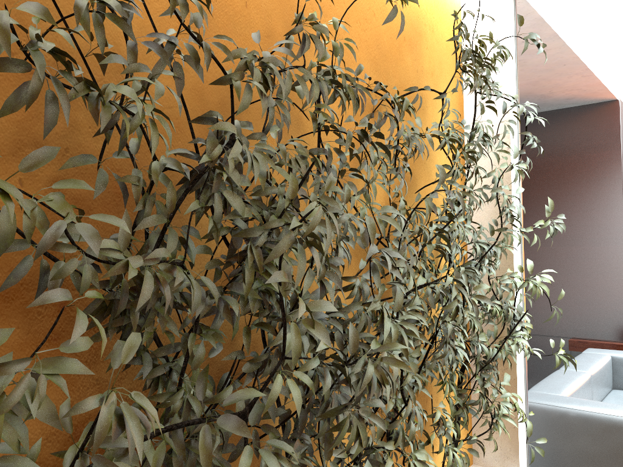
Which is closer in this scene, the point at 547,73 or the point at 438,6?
the point at 438,6

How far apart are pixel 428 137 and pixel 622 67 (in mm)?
4666

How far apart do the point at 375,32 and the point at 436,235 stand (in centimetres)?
98

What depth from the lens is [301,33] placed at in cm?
190

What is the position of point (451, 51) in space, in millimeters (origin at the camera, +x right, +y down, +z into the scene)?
(749, -970, 2883)

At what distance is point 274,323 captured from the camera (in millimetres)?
1341

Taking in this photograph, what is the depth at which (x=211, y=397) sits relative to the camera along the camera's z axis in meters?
1.21

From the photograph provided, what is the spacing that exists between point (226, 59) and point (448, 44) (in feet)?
6.67

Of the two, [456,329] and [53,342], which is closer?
[53,342]

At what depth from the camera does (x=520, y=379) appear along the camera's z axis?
9.29ft

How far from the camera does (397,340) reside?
1.38 meters

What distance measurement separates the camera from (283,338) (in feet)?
3.49

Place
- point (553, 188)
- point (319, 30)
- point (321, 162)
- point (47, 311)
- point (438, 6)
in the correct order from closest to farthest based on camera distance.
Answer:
1. point (47, 311)
2. point (319, 30)
3. point (321, 162)
4. point (438, 6)
5. point (553, 188)

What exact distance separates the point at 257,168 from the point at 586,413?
8.83 ft

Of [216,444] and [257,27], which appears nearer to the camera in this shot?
[216,444]

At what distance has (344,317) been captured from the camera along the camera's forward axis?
1593 mm

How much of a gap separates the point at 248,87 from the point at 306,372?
0.75m

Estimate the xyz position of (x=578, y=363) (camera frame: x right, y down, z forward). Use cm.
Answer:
(204, 100, 412)

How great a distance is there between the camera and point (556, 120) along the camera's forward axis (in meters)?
5.69

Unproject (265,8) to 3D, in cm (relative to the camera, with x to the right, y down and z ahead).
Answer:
(-15, -73, 176)

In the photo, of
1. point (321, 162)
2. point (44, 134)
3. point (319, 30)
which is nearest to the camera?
point (44, 134)

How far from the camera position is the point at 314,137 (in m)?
1.94

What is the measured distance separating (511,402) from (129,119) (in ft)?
7.18
